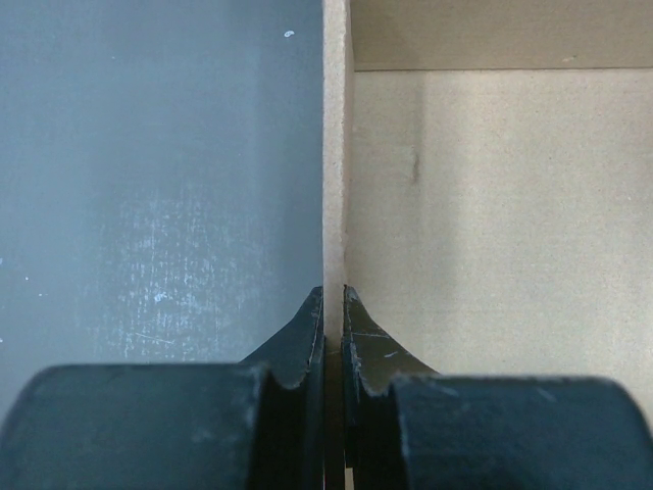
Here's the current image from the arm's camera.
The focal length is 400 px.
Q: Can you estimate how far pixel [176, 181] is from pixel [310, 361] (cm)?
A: 11.5
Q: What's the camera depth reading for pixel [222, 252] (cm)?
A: 16.4
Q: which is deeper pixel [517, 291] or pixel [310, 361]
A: pixel [517, 291]
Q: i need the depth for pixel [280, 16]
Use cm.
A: 16.3
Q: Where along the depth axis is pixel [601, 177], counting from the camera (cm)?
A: 15.8
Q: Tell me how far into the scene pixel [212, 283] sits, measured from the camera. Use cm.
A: 16.5
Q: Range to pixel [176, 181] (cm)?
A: 16.5
